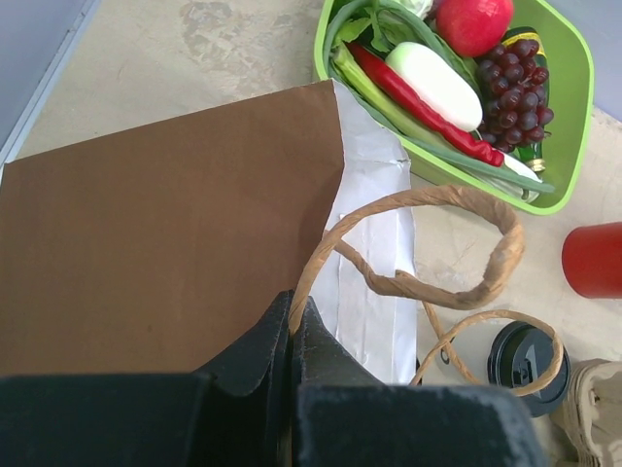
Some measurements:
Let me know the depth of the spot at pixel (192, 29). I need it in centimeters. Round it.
about 41 centimeters
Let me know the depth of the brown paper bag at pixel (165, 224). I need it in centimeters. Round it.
about 20 centimeters
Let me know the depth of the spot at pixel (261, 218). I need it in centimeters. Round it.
about 17 centimeters
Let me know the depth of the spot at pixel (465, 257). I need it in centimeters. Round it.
about 49 centimeters
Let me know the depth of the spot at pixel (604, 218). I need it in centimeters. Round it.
about 58 centimeters
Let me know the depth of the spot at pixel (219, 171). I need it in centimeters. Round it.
about 19 centimeters
